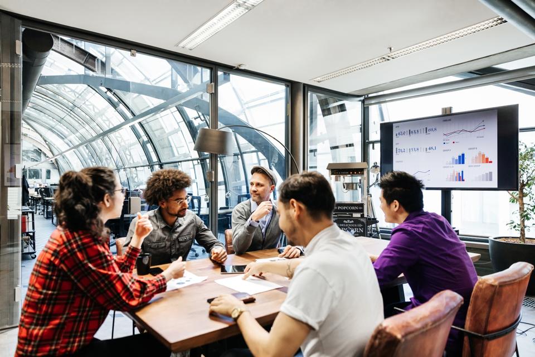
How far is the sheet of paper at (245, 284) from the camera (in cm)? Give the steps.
Edges: (215, 281), (283, 286)
Actual size across the view: about 34.8 cm
Apparent size = sqrt((283 - 215)^2 + (286 - 281)^2) = 68 px
Focal length: about 340 px
Depth = focal length * actual size / apparent size = 340 * 34.8 / 68 = 174.0 cm
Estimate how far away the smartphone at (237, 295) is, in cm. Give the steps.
Edges: (207, 299), (255, 298)
Actual size across the view: about 21.9 cm
Apparent size = sqrt((255 - 207)^2 + (299 - 298)^2) = 48 px
Depth = focal length * actual size / apparent size = 340 * 21.9 / 48 = 155.1 cm
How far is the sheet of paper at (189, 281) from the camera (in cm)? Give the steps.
Edges: (166, 288), (207, 276)
Actual size across the view: about 22.6 cm
Apparent size = sqrt((207 - 166)^2 + (288 - 276)^2) = 43 px
Depth = focal length * actual size / apparent size = 340 * 22.6 / 43 = 178.7 cm
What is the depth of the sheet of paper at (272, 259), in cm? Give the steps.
Edges: (255, 260), (286, 258)
Actual size across the view: about 20.7 cm
Apparent size = sqrt((286 - 255)^2 + (260 - 258)^2) = 31 px
Depth = focal length * actual size / apparent size = 340 * 20.7 / 31 = 227.0 cm
